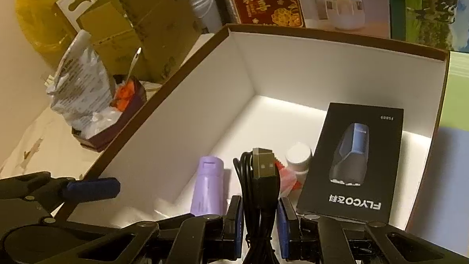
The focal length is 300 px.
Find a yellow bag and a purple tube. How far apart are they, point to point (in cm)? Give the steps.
Yellow bag: at (49, 32), depth ≈ 104.9 cm
Purple tube: at (208, 197), depth ≈ 29.8 cm
Difference in the image plane ≈ 104.5 cm
Depth difference = 104.9 - 29.8 = 75.1 cm
Distance = √(difference in the image plane² + depth difference²) = √(104.5² + 75.1²) = 128.7 cm
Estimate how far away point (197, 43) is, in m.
1.280
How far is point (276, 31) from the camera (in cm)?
30.2
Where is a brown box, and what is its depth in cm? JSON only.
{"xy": [153, 16], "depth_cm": 100.3}
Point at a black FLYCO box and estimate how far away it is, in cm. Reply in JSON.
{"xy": [351, 176], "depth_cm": 24.2}
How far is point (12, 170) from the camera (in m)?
1.025
